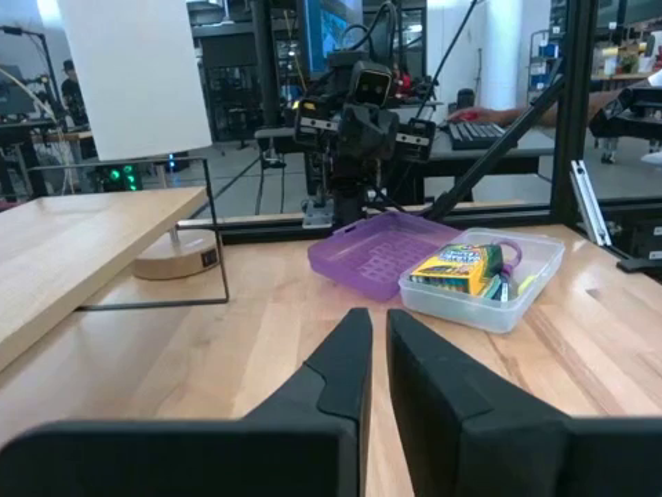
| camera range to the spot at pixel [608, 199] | 798 millimeters |
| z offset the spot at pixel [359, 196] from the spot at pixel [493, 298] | 282 millimeters |
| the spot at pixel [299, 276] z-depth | 619 millimeters |
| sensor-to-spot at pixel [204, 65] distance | 4216 millimeters |
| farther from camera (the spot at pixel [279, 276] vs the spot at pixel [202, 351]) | The spot at pixel [279, 276] |
